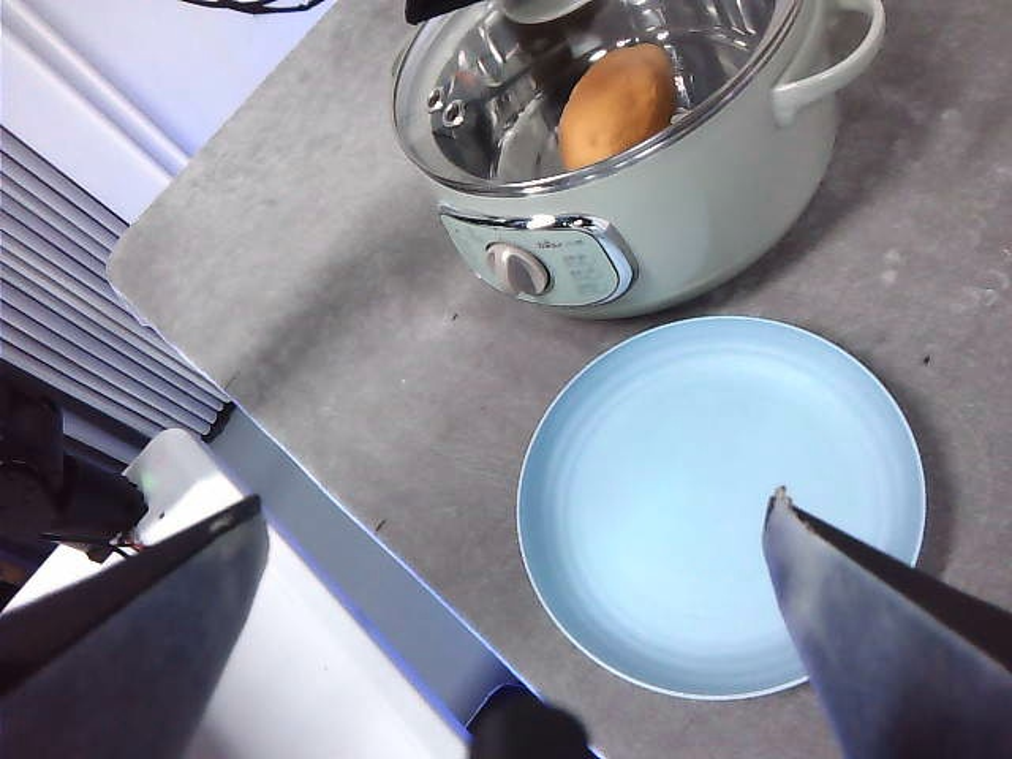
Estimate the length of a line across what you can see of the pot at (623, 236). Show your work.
Real span ≈ 23.6 cm
Edge pixels: (410, 158), (829, 158)
Apparent span = 829 - 410 = 419 px
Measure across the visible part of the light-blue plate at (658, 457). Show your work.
Real span ≈ 19.9 cm
Edge pixels: (579, 647), (848, 355)
Apparent span = sqrt((848 - 579)^2 + (647 - 355)^2) = 397 px
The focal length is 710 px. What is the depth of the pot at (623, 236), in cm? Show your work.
Depth = focal length * real span / apparent span = 710 * 23.6 / 419 = 40.0 cm
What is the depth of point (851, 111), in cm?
46.1
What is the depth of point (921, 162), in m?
0.423
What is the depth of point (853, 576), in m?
0.104
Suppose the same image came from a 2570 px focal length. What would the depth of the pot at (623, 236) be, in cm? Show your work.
Depth = focal length * real span / apparent span = 2570 * 23.6 / 419 = 144.8 cm
